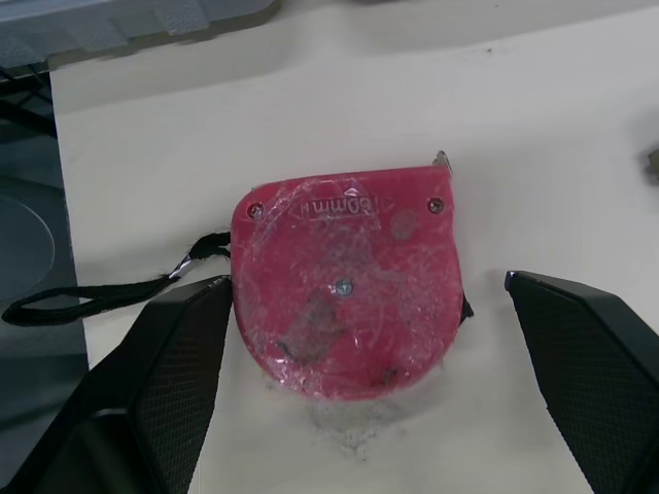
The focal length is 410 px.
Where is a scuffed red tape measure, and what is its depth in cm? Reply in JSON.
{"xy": [346, 267], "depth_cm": 9.5}
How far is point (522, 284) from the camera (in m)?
0.092
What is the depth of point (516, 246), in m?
0.113
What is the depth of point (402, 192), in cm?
9.8
